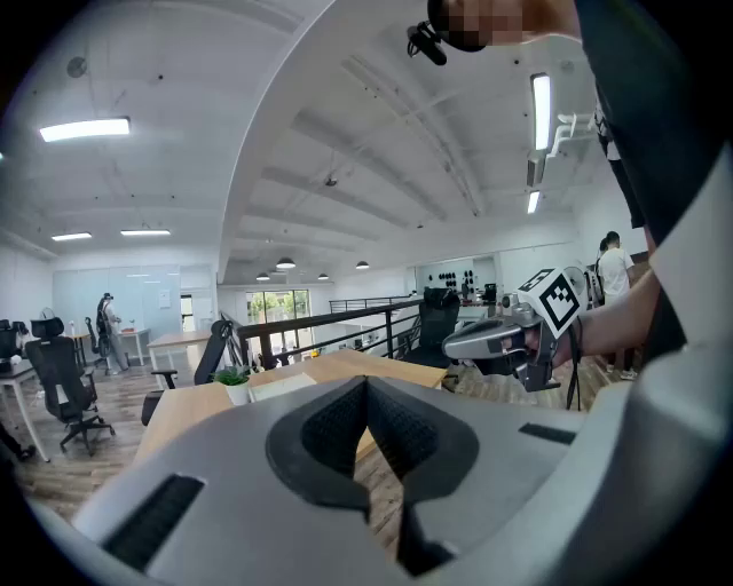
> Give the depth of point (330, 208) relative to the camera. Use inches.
176.4 in
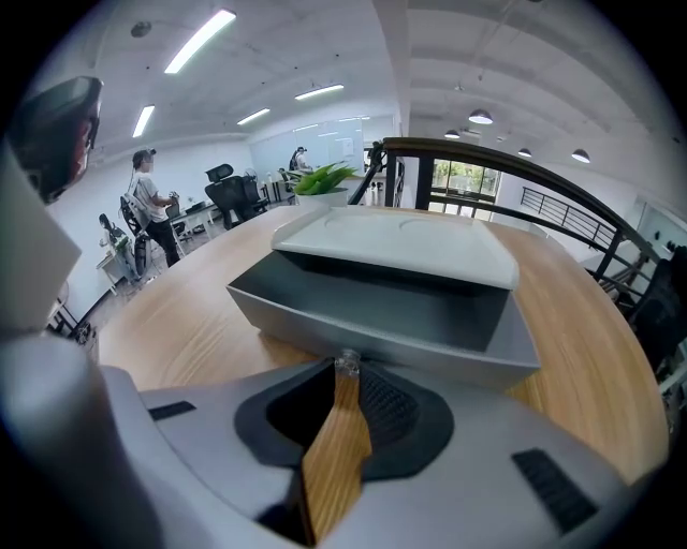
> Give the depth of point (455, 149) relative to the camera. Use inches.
18.3 in
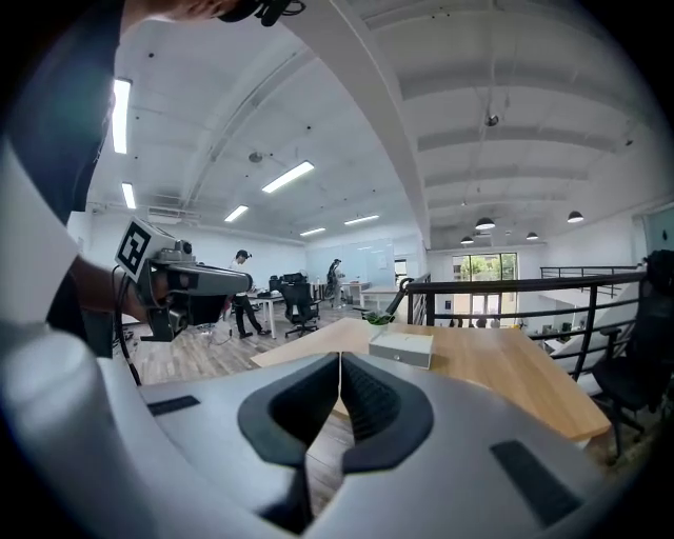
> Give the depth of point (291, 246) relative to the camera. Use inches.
257.3 in
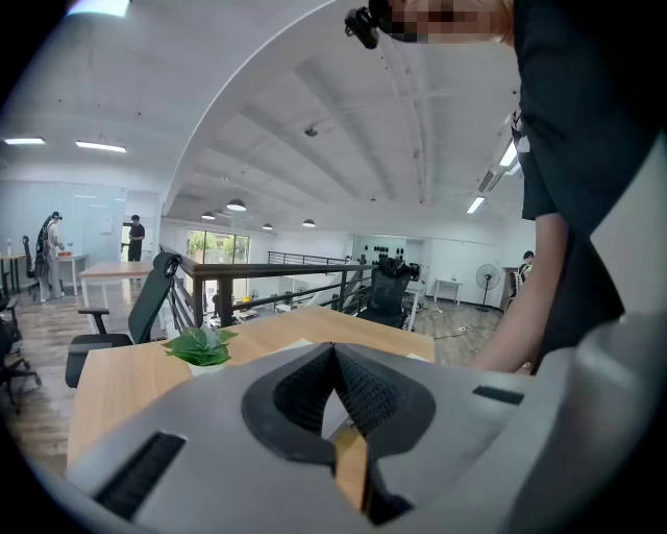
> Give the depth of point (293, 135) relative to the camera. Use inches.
113.9 in
